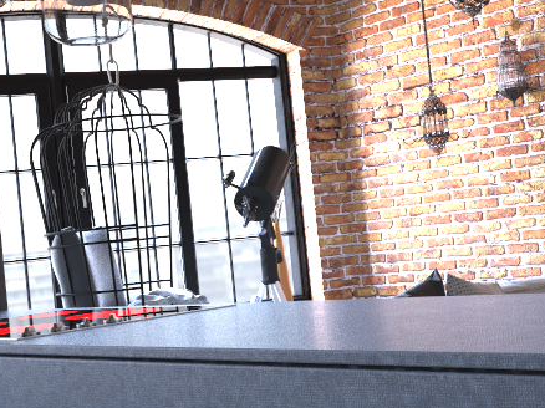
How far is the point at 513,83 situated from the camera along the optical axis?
5.71 m

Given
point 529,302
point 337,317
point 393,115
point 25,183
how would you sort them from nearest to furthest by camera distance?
point 529,302 < point 337,317 < point 393,115 < point 25,183

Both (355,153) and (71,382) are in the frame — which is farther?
(355,153)

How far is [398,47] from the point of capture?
6532 millimetres

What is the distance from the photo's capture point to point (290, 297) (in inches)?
268

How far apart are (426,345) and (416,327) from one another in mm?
215

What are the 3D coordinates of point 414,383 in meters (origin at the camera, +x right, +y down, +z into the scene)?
(0.16, 0.20, 1.24)

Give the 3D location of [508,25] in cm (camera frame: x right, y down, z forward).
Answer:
(128, -97, 587)

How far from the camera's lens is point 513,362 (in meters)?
1.12

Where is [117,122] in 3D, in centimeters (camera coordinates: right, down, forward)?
(-604, -321, 4419)

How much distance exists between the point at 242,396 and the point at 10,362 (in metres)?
0.69

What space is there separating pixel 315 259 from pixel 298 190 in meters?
0.46

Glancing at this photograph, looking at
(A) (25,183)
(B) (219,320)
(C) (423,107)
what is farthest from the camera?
(A) (25,183)

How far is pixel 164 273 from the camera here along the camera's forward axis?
4422cm

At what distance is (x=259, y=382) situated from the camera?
1464mm

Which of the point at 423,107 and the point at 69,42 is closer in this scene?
the point at 69,42

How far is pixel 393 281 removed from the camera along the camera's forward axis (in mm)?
6693

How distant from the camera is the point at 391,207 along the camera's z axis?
21.9 feet

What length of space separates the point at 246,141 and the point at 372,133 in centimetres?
3793

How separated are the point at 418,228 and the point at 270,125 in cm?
3832

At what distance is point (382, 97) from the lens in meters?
6.67

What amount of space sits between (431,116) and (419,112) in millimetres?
101

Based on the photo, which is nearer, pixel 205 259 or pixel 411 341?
pixel 411 341
